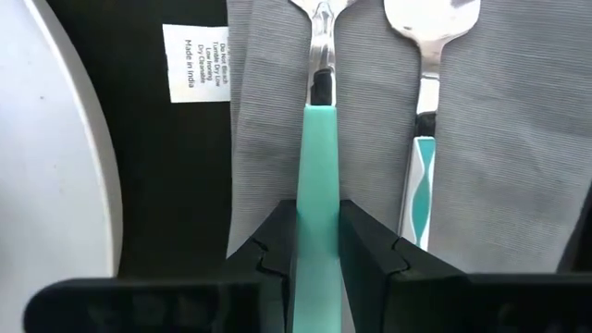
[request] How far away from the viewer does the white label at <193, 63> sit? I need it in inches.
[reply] 4.1 inches or so.
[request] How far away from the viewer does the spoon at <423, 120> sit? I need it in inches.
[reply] 4.0 inches or so.
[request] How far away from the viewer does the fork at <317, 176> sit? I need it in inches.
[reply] 3.8 inches or so.
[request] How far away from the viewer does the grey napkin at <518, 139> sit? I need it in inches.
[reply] 4.2 inches or so.
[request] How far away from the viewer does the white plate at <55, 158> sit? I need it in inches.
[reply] 4.4 inches or so.
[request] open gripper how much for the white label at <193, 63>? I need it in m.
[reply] My estimate is 0.022 metres.
